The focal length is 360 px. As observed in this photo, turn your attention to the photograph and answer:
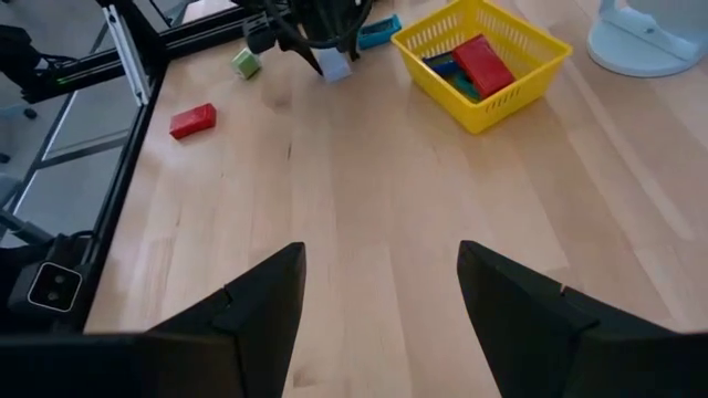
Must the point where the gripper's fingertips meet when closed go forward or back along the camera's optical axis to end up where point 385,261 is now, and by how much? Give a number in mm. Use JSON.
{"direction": "forward", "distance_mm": 215}

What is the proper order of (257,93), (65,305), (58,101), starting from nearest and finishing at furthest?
(65,305) → (257,93) → (58,101)

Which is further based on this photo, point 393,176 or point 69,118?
point 69,118

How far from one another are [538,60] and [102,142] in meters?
2.374

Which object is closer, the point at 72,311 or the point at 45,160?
the point at 72,311

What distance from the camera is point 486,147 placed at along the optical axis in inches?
14.24

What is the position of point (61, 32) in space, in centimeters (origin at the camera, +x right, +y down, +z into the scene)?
(-242.8, -137.6, 296.4)

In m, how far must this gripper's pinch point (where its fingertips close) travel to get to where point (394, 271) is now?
0.214

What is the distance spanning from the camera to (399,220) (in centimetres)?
34.3

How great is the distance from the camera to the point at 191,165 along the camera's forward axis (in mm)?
464

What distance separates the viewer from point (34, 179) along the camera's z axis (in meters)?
2.038

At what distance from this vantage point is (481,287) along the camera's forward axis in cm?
9.1

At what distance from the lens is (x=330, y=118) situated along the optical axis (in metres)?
0.443

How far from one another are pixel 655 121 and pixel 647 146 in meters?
0.032

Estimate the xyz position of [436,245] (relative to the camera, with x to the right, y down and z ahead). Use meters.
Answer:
(0.074, 0.043, 0.319)

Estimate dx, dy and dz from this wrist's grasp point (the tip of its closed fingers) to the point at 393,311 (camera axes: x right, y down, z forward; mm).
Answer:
(23, 76, 189)

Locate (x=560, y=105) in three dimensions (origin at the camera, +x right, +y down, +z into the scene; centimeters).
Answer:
(21.2, -9.5, 36.5)

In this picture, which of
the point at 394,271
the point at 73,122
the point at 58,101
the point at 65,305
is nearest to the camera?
the point at 394,271

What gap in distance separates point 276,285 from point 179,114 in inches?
19.80

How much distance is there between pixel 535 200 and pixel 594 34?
222 millimetres

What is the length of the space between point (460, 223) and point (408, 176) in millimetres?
74

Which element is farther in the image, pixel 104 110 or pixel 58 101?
pixel 58 101

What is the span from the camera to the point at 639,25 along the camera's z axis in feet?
1.217

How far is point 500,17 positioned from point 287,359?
1.406 ft

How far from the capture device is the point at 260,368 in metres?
0.069

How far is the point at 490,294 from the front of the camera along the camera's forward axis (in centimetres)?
8.6

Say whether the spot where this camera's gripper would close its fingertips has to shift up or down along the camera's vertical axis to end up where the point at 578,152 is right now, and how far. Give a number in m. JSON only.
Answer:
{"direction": "up", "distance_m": 0.061}
